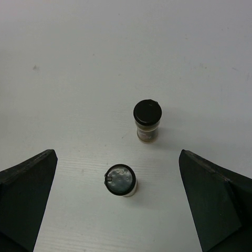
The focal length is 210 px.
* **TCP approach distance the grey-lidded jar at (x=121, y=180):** 4cm.
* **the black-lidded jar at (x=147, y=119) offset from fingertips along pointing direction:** 11cm.
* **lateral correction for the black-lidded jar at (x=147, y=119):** Right.
